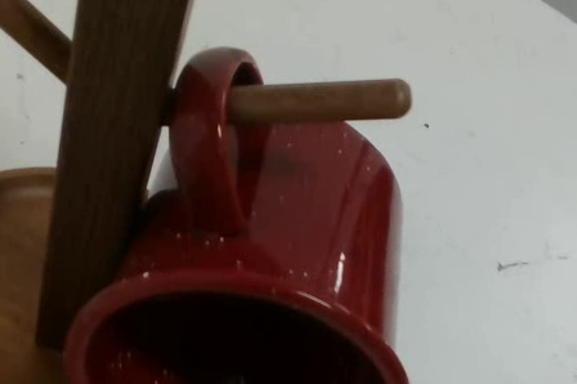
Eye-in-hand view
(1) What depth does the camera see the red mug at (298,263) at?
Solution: Estimated at 19.9 centimetres.
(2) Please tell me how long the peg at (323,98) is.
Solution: Best guess, 4.5 centimetres.
